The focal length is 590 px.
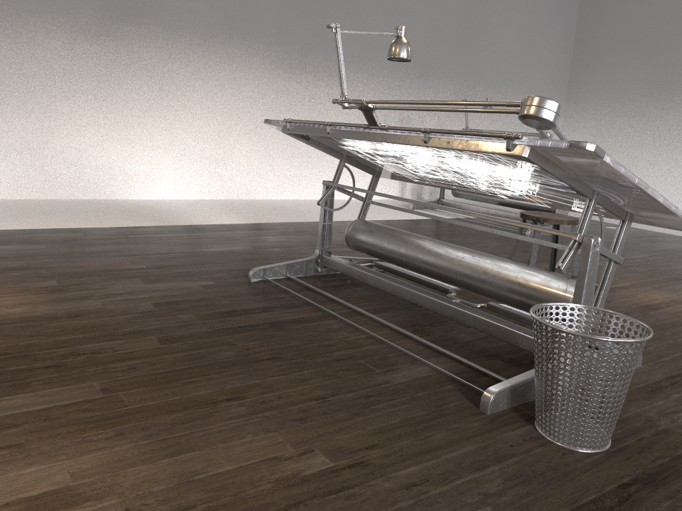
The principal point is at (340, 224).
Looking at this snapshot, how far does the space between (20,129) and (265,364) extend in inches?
175

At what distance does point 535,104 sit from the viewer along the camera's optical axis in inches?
67.9

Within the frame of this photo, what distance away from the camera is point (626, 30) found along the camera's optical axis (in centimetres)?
920

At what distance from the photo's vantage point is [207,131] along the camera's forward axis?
6.49m

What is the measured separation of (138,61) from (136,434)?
507 centimetres

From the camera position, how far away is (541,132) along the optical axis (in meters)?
1.88

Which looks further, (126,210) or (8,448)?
(126,210)

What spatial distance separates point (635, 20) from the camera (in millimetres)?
9084

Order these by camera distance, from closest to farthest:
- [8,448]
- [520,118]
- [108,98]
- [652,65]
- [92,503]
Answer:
[92,503] < [8,448] < [520,118] < [108,98] < [652,65]

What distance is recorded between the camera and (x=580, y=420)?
1.74 m

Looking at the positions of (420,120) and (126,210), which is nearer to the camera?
(126,210)

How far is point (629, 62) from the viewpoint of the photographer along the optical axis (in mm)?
9170

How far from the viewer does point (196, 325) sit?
2561 mm

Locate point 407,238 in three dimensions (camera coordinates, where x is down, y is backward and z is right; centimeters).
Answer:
(7, -317, 36)

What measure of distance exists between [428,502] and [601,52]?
9656 millimetres

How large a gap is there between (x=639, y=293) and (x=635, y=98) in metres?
6.35

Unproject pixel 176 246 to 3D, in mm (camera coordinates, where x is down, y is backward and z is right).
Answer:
(151, -4071, -1138)

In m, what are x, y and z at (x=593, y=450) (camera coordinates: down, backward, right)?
(0.67, -1.76, 0.75)

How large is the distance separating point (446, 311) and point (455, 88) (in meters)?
6.40

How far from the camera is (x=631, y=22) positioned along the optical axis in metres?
9.13

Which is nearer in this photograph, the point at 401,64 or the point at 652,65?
the point at 401,64

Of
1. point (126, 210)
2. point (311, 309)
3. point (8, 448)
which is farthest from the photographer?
point (126, 210)

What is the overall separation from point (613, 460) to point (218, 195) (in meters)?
5.53
